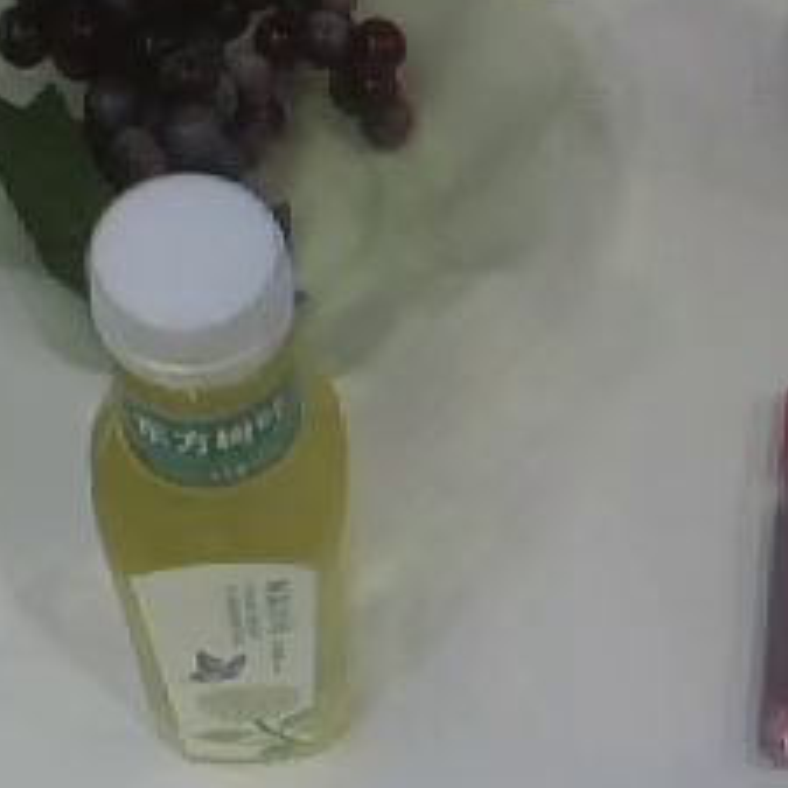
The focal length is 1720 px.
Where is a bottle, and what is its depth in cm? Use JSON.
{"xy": [222, 453], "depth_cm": 37.1}
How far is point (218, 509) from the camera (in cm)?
38.6
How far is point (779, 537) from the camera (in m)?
0.53
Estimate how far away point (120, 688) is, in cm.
52.0
